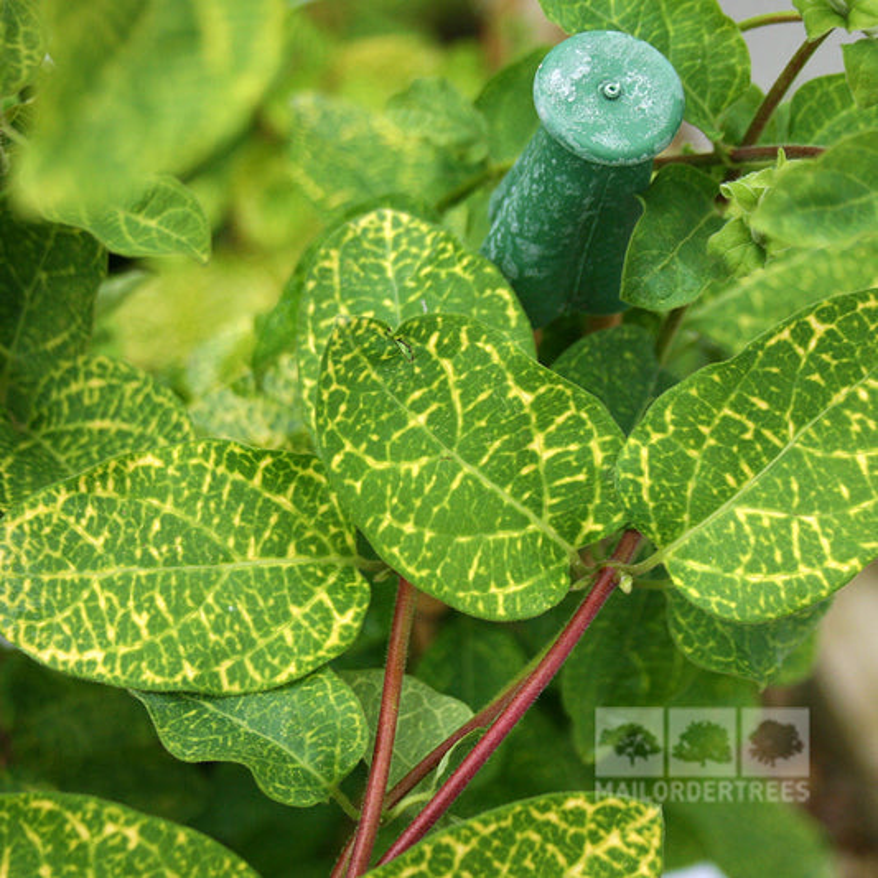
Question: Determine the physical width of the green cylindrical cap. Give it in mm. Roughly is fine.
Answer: I'd estimate 22 mm.

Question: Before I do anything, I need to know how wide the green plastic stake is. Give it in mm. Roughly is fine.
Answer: I'd put it at 19 mm.

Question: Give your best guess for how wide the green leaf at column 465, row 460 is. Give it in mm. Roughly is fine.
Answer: I'd say 35 mm.

